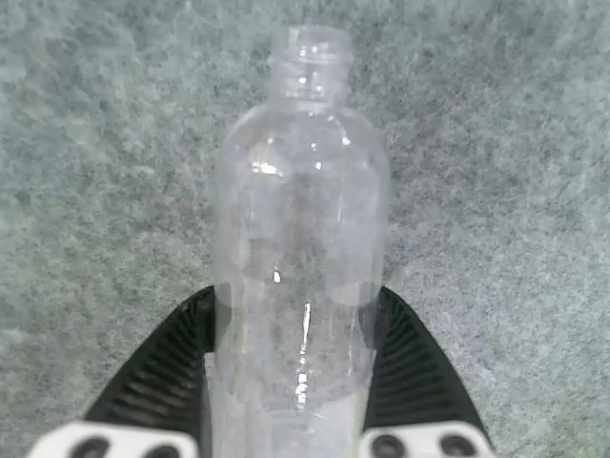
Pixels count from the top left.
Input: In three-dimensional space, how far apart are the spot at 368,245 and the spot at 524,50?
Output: Approximately 8.4cm.
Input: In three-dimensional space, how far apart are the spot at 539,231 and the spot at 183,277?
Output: Approximately 13.6cm.
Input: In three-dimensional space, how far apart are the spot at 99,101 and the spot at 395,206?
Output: Approximately 10.3cm.
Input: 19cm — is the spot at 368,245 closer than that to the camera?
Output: Yep.
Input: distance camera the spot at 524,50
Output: Approximately 14.5cm.
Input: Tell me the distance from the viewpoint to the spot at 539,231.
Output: Approximately 16.7cm.
